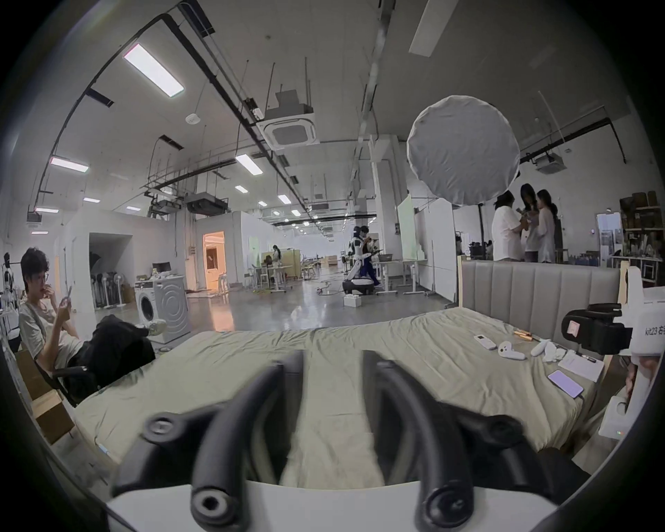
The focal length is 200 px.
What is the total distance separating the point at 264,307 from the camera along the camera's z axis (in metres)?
4.089

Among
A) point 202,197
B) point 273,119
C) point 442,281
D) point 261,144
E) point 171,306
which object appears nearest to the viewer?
point 171,306

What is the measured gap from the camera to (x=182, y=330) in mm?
2168

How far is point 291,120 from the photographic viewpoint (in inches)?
104.96

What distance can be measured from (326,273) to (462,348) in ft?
22.346

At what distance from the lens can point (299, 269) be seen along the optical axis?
7.485 m

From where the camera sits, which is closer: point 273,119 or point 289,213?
point 273,119

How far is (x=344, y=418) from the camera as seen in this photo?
0.448 m

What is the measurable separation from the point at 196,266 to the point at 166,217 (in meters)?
2.452

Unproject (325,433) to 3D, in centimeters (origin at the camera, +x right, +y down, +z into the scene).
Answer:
(-1.9, 43.3, 39.3)

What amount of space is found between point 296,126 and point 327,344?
3461mm

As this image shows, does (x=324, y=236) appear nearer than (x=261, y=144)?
No

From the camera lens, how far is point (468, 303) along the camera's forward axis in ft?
3.794

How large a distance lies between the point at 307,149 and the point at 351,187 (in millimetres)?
2496

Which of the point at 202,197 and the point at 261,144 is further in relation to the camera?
the point at 202,197

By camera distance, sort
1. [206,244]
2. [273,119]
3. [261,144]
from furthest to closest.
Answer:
[206,244] → [261,144] → [273,119]

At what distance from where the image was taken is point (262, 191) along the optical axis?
311.78 inches

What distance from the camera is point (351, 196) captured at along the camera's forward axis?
8045 mm

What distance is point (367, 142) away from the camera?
6.142 metres

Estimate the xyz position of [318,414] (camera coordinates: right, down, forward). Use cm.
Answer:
(-4.1, 43.0, 47.2)

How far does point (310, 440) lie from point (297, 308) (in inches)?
138.89

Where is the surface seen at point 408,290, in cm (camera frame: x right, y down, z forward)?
(178.0, 55.1, 437.6)

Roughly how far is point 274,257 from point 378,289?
405.1cm
